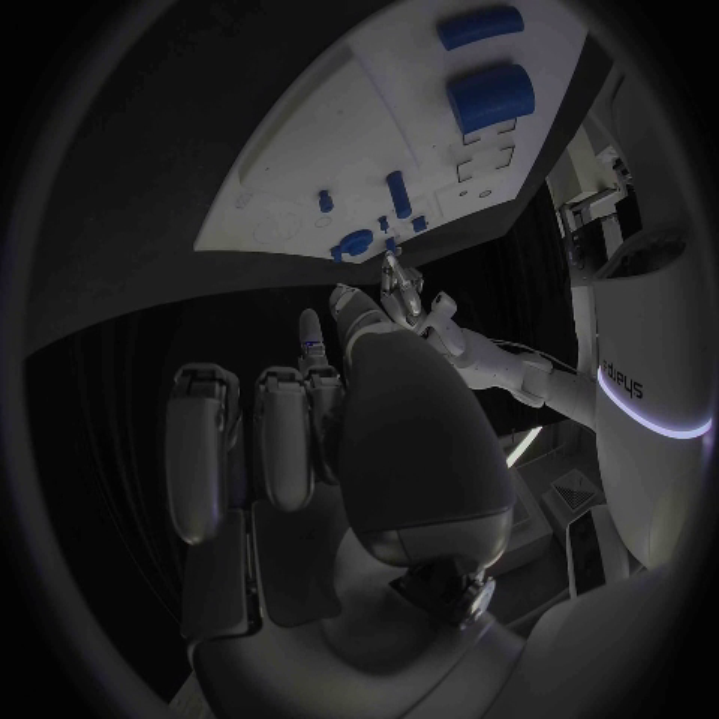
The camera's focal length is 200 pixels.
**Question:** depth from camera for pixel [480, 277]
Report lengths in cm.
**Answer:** 111.8cm

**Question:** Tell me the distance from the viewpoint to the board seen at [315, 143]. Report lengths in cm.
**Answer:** 10.8cm

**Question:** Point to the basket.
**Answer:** I don't see the basket anywhere in the frame.

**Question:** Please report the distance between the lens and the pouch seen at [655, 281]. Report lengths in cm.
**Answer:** I don't see the pouch anywhere in the frame.

